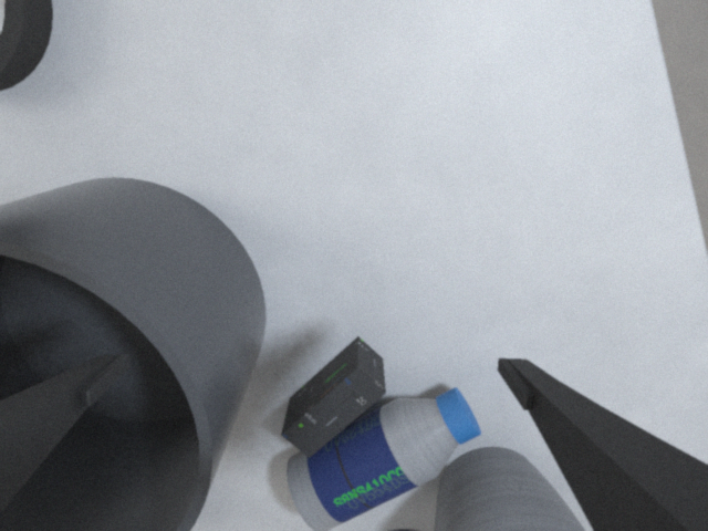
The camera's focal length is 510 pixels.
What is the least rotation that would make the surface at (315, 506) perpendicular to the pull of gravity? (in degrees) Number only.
15
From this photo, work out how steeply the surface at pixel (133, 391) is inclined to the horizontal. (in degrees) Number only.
0
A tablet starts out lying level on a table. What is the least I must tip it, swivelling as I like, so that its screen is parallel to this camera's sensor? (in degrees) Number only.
19
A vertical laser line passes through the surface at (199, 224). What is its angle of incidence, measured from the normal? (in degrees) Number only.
89
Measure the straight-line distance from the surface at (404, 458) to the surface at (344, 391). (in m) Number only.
0.050
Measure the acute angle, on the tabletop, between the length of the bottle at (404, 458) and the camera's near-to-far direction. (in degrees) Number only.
56
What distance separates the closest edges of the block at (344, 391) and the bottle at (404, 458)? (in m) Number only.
0.005
